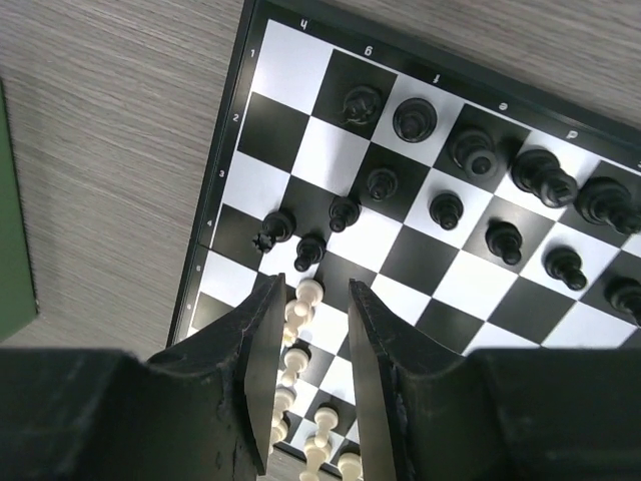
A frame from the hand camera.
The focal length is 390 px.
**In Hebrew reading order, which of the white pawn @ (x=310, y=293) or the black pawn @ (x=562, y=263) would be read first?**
the black pawn

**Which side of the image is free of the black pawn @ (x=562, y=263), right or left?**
left

